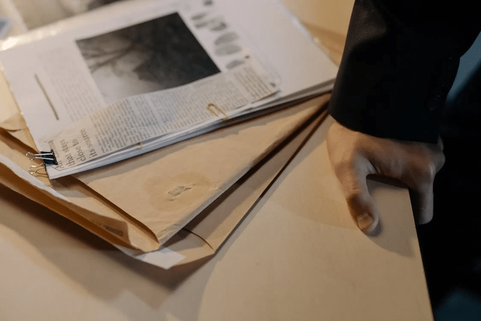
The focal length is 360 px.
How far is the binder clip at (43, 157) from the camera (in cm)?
37.1
